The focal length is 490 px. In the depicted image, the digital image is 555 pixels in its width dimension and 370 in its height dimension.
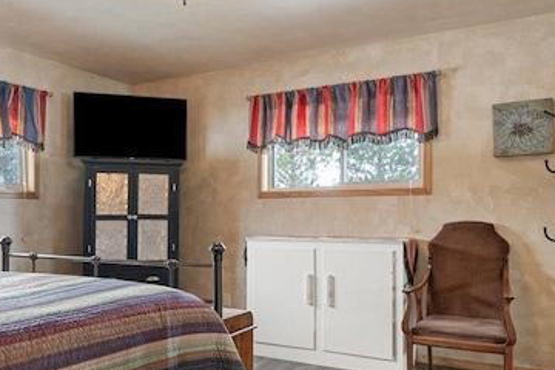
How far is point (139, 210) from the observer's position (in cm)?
441

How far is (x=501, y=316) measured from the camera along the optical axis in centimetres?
331

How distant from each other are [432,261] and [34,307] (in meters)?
2.68

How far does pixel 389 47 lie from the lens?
157 inches

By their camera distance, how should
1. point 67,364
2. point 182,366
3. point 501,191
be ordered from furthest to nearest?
point 501,191 > point 182,366 > point 67,364

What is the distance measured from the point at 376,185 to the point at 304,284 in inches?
39.4

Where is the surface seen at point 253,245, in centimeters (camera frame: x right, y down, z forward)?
(-20, 50, 401)

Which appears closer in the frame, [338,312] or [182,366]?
[182,366]

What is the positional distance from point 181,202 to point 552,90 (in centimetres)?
333

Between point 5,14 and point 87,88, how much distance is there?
1368 millimetres

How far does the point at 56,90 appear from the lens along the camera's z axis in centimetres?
444

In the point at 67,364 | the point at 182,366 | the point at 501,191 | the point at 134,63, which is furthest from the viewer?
the point at 134,63

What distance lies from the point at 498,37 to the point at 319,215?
1912 mm

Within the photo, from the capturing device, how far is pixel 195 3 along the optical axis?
3280 millimetres

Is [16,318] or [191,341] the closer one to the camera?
[16,318]

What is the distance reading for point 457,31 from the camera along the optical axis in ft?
12.3

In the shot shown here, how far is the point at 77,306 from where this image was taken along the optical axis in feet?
5.76

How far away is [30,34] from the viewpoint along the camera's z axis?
3.76 meters

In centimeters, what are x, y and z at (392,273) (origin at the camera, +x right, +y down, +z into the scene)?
(81, 62, 346)

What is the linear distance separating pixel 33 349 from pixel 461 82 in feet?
11.0

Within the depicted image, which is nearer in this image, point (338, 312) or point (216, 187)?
point (338, 312)

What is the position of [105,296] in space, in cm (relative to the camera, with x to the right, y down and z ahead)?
(-67, 44, 191)

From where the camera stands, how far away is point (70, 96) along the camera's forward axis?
4567 millimetres
